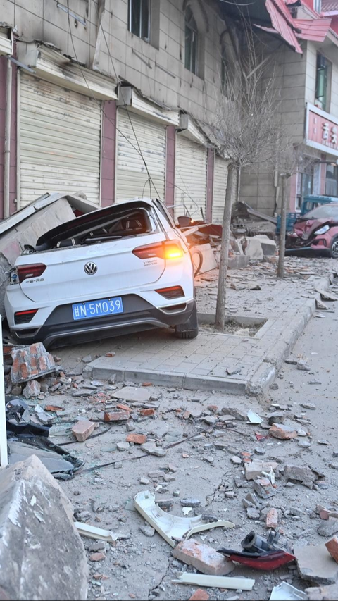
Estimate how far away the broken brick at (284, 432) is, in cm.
452.3
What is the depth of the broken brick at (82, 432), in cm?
443.4
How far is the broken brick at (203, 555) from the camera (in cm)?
280.9
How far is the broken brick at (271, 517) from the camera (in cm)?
325.4
